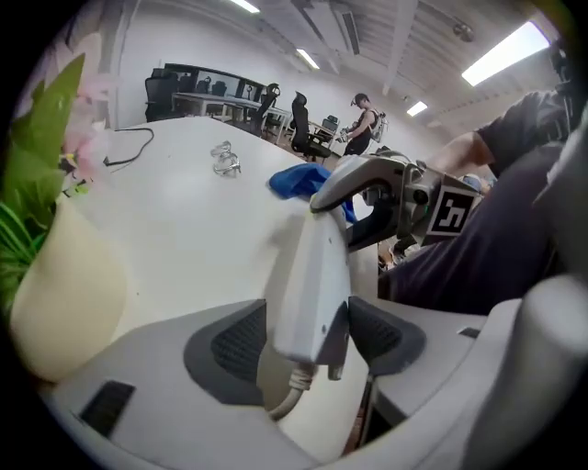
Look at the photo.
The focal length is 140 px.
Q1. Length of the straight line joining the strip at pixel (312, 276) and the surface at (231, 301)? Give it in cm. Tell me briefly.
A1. Looks like 7.2 centimeters.

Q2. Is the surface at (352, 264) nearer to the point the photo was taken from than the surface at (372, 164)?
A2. no

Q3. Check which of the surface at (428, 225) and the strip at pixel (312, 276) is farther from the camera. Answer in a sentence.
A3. It's the surface at (428, 225).

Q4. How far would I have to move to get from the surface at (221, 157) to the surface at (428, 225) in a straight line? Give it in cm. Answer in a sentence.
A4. They're about 36.5 centimeters apart.

